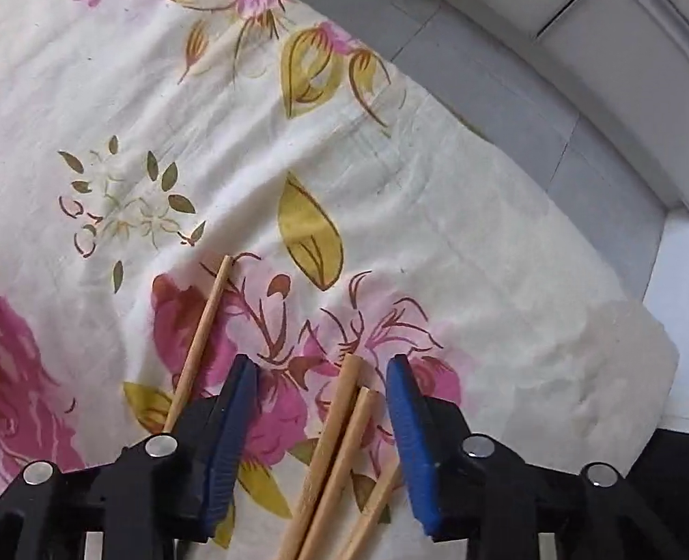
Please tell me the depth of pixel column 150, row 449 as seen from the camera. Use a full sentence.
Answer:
The camera is separated from pixel column 150, row 449 by 7.6 centimetres.
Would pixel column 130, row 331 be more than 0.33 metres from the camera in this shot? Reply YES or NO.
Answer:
NO.
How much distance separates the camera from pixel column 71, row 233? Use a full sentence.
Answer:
From where the picture was taken, pixel column 71, row 233 is about 16.3 centimetres away.
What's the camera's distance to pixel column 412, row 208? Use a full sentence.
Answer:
Pixel column 412, row 208 lies at roughly 19.0 centimetres from the camera.
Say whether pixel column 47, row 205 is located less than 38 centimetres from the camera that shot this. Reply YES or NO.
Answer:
YES.
